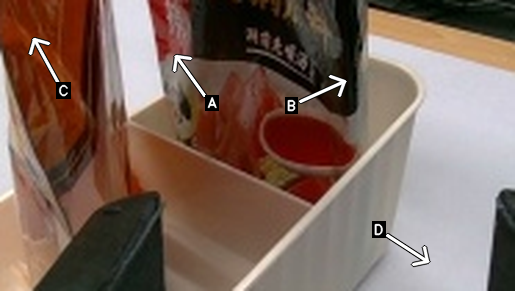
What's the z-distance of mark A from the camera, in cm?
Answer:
29.1 cm.
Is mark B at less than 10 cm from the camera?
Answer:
No.
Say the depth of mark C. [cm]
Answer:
10.3 cm.
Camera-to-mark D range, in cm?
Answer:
28.9 cm.
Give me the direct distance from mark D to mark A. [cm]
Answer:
15.7 cm.
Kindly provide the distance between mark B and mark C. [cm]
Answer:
11.7 cm.
